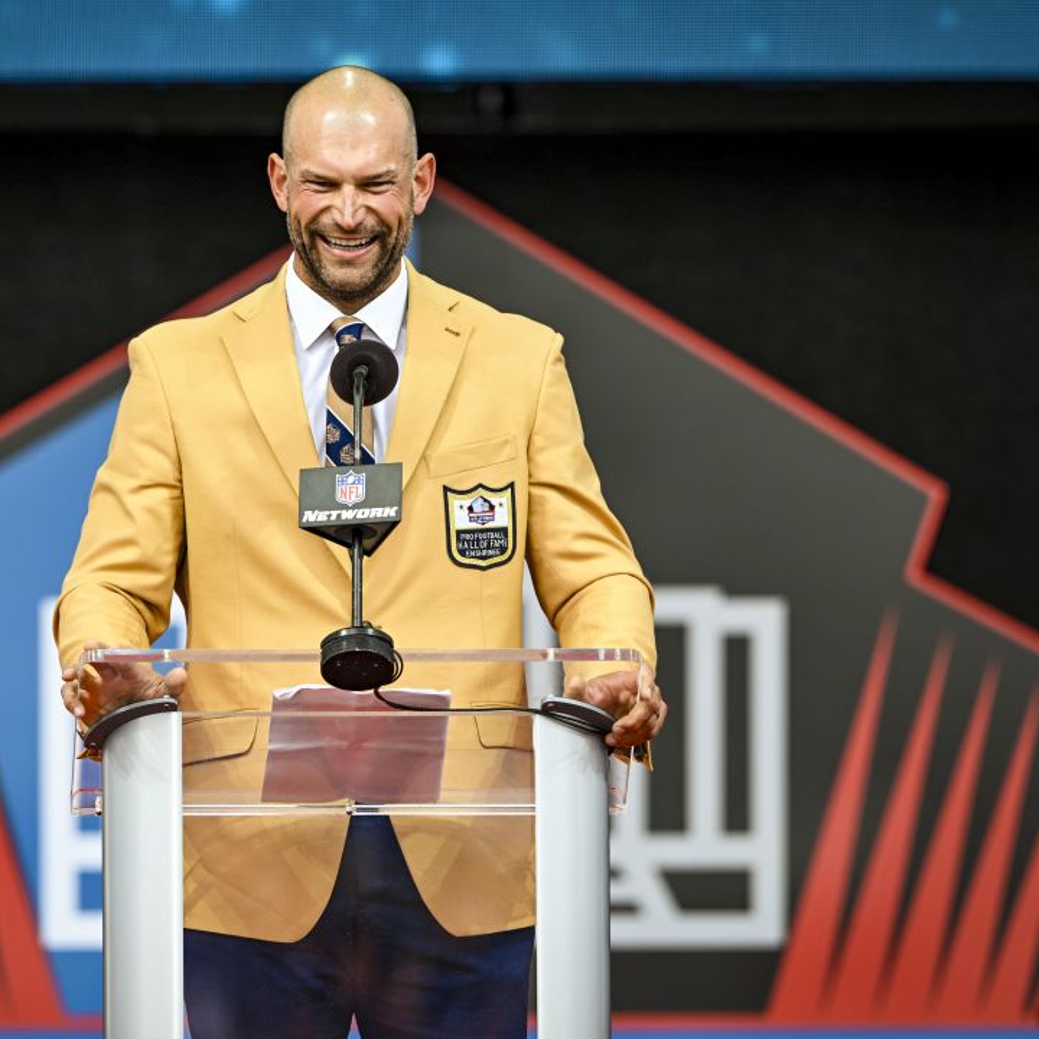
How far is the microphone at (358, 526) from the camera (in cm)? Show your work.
Edge pixels: (351, 330), (351, 692)
Real size across the line of sight: about 36.8 cm
Apparent size = 692 - 330 = 362 px
Focal length: about 13490 px
Distance = focal length * real size / apparent size = 13490 * 36.8 / 362 = 1371.4 cm
